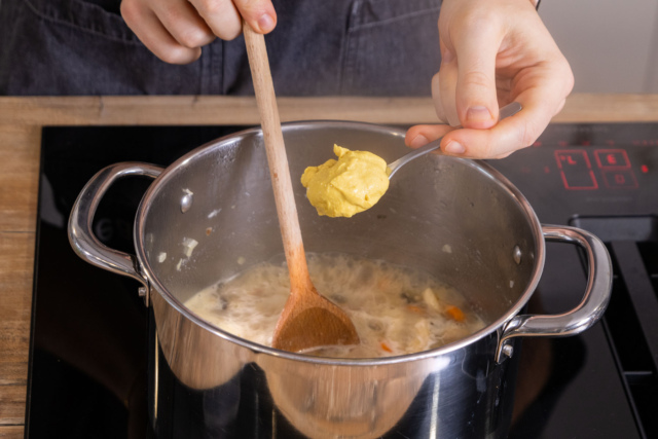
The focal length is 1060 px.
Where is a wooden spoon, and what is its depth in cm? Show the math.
Pixel: (304, 297)
Endpoints: (246, 23), (317, 346)
Size in the image = sqrt((317 - 246)**2 + (346 - 23)**2) = 331 px
True size ~ 20.9 cm
Distance = focal length * true size / size in the image = 1060 * 20.9 / 331 = 66.9 cm
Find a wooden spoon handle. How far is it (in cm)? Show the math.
Pixel: (276, 157)
Endpoints: (245, 22), (302, 287)
Size in the image = sqrt((302 - 245)**2 + (287 - 22)**2) = 271 px
True size ~ 16.6 cm
Distance = focal length * true size / size in the image = 1060 * 16.6 / 271 = 64.9 cm
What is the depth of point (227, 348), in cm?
53.7
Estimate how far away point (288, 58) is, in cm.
88.9
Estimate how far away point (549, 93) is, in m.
0.65
